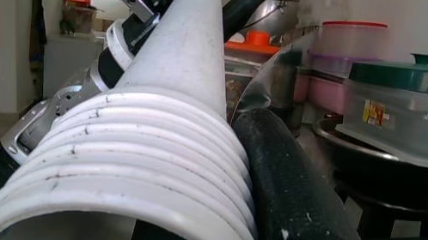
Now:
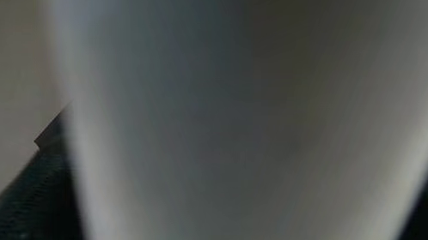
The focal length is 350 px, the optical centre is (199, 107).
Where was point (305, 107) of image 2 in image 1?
out of view
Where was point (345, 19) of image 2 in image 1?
out of view
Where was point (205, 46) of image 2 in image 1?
out of view
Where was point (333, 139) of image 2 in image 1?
out of view
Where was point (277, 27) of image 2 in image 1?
out of view
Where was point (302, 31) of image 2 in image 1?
out of view
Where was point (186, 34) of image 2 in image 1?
out of view
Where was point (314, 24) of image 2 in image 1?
out of view
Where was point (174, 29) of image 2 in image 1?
out of view
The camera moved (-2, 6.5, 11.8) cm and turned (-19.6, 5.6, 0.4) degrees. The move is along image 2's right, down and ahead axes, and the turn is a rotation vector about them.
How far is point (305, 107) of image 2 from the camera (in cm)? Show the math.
Match in image 1: out of view, so can't triangulate
Depth ≈ 4.5 cm
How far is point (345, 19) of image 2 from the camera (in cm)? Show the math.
Match in image 1: out of view, so can't triangulate
Depth ≈ 4.0 cm
